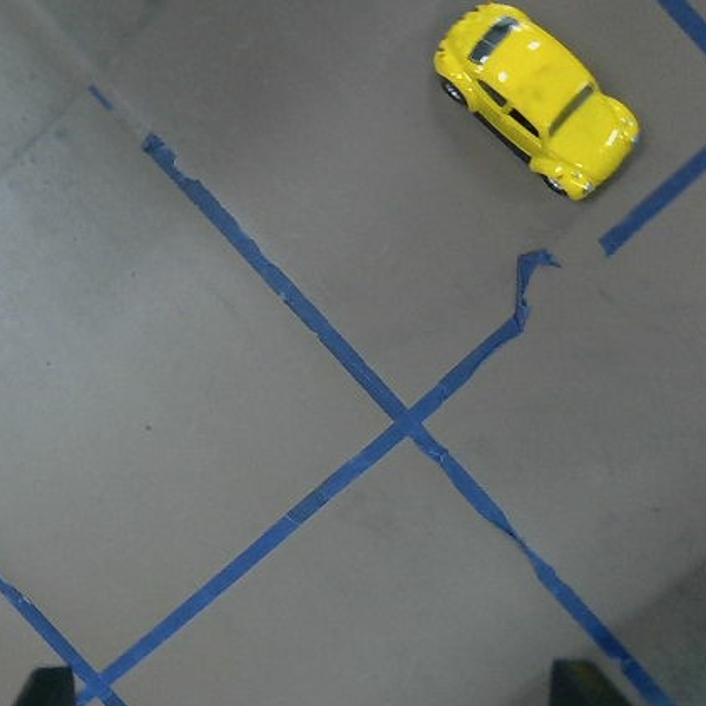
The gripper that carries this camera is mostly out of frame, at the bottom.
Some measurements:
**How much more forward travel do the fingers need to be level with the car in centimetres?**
~22.6 cm

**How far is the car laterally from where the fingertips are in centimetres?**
10.7 cm to the right

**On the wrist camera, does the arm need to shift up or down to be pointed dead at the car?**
Up

